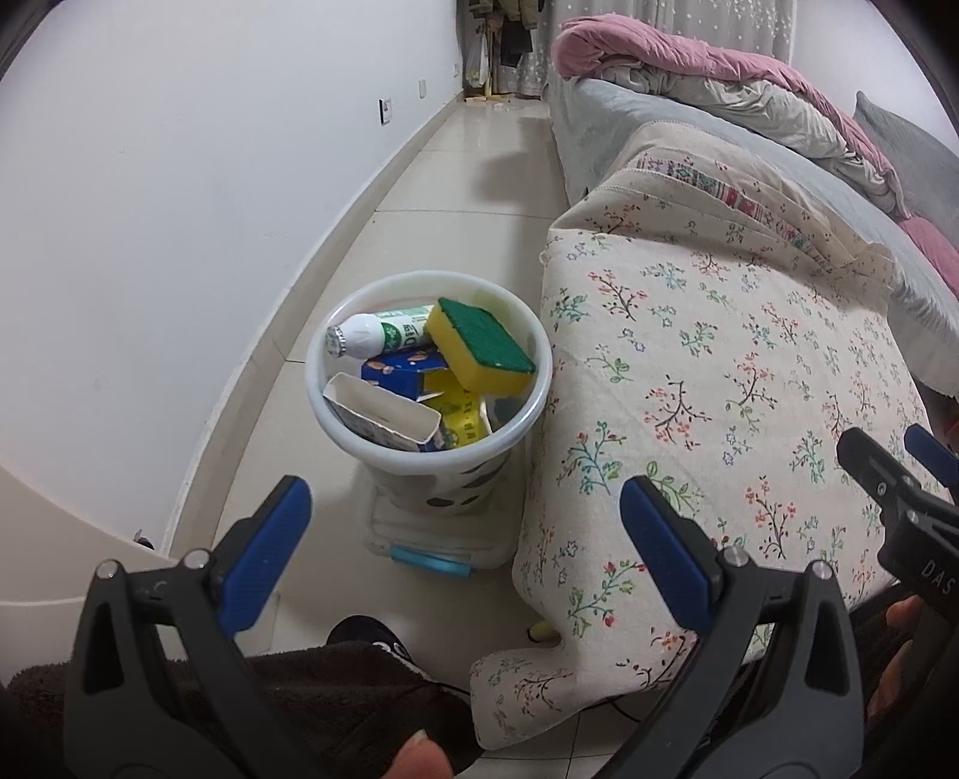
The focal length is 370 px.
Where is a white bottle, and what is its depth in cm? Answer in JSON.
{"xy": [364, 336], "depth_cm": 27.4}
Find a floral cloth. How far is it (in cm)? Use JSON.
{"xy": [714, 312], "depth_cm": 27.9}
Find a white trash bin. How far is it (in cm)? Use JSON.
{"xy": [418, 493], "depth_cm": 29.9}
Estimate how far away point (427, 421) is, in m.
0.23
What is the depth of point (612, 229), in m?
0.35
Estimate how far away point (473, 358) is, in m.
0.26
